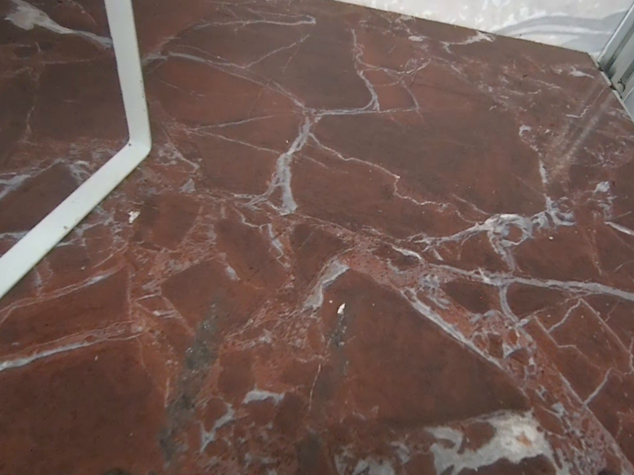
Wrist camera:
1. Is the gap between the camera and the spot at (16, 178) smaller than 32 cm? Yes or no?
Yes.
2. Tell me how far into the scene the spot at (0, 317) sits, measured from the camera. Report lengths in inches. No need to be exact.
7
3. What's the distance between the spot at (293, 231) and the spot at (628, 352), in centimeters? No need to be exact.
17
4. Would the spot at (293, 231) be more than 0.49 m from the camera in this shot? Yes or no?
No.
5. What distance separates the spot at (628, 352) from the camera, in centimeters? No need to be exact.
21
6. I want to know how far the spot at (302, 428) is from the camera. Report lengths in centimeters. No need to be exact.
17
